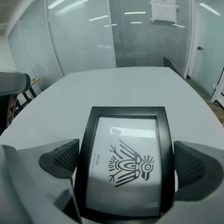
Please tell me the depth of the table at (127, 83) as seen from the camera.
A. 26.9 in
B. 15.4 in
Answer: B
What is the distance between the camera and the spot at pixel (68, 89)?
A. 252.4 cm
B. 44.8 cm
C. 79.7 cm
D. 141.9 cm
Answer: B
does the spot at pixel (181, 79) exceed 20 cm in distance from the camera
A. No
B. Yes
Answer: B
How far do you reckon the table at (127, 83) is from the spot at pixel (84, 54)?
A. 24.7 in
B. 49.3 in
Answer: B
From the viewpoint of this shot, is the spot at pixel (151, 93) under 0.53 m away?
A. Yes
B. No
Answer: A
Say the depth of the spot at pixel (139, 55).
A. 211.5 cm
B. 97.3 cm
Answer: B
